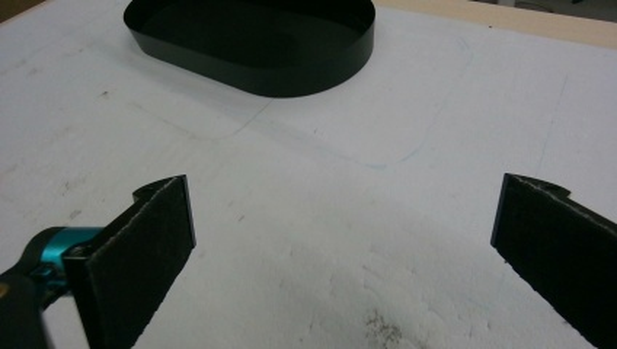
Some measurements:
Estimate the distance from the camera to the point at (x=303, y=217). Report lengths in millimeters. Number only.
202

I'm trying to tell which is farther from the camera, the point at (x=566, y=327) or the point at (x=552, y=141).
point at (x=552, y=141)

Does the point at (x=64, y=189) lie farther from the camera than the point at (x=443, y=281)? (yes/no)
yes

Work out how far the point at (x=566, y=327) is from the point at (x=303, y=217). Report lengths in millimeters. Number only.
144

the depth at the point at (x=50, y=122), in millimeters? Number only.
298

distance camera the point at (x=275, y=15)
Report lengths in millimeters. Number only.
362

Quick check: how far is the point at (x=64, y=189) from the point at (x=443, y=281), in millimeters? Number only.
275

